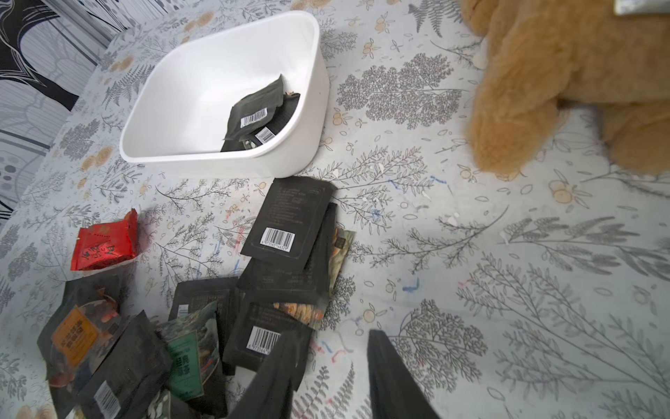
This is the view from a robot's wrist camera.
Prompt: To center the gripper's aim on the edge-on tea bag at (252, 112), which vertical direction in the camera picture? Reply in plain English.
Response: In the camera picture, the jaws need to travel toward the edge-on tea bag at (252, 112) by going up.

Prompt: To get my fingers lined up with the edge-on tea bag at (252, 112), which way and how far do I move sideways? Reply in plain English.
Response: To be in line with the edge-on tea bag at (252, 112), the fingertips should slide 9.9 cm left.

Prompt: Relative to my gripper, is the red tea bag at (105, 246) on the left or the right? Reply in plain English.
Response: With the gripper as reference, the red tea bag at (105, 246) sits to the left.

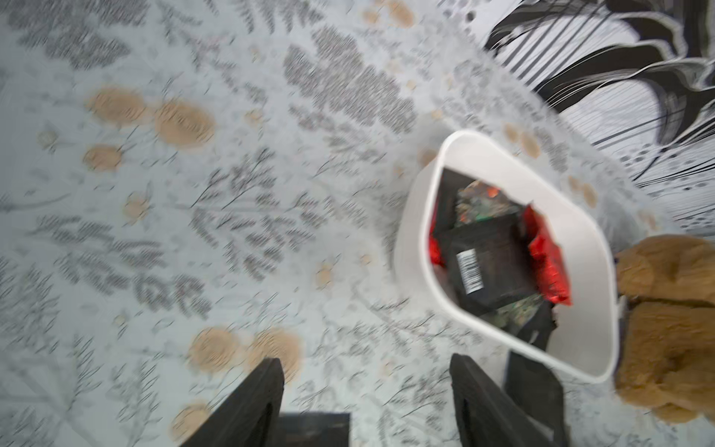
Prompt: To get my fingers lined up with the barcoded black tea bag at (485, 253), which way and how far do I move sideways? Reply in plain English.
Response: To be in line with the barcoded black tea bag at (485, 253), the fingertips should slide 11.8 cm right.

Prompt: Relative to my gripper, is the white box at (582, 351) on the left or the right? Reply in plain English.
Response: With the gripper as reference, the white box sits to the right.

